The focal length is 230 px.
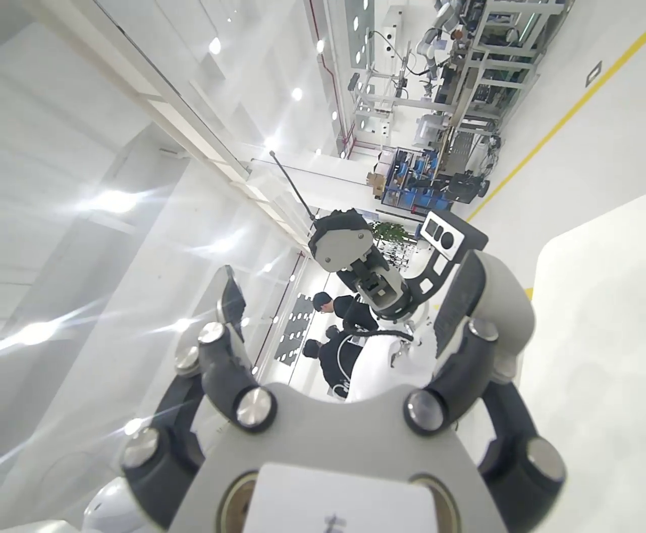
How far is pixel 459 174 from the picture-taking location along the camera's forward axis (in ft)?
11.447

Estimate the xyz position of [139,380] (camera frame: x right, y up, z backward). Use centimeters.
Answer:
(-409.6, -263.8, -453.9)

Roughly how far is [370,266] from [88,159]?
5.943 metres

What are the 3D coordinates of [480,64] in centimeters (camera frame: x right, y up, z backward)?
(180.9, 242.4, -294.5)

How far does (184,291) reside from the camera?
5.056 m

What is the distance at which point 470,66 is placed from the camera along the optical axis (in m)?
3.063

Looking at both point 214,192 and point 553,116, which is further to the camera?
point 214,192

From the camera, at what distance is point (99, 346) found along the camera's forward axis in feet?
13.104

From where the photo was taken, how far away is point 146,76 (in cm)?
348.1

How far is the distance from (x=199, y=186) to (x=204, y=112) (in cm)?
154.4

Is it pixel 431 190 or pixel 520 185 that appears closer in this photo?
pixel 520 185

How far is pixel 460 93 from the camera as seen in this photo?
3.354m

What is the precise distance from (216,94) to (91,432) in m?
6.722

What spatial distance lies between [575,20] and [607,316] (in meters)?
3.479

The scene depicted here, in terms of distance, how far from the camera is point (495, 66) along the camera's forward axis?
2920mm

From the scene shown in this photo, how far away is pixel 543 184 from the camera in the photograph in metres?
1.887

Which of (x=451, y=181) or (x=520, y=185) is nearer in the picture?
(x=520, y=185)
